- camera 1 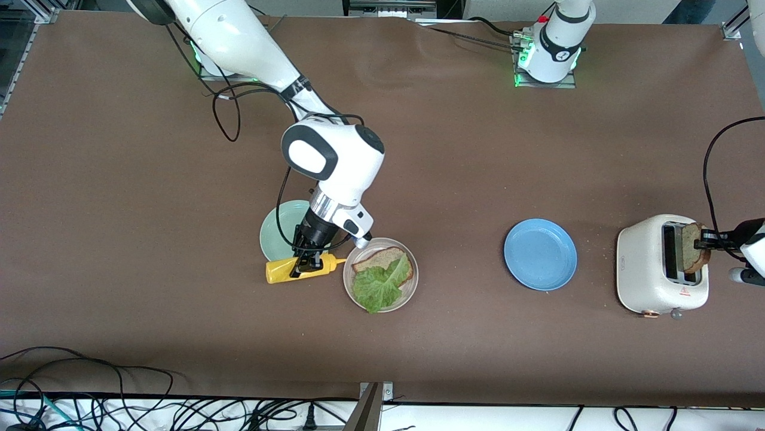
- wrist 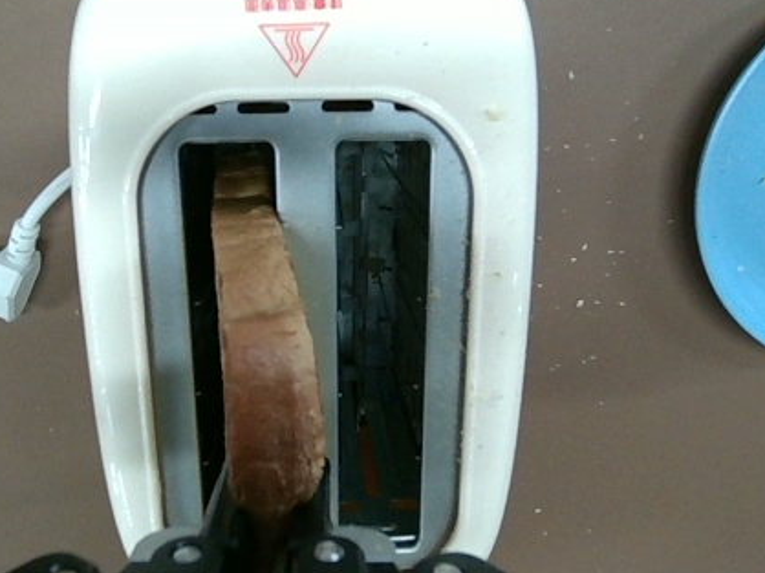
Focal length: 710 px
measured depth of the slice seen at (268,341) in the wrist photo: 13.3 cm.
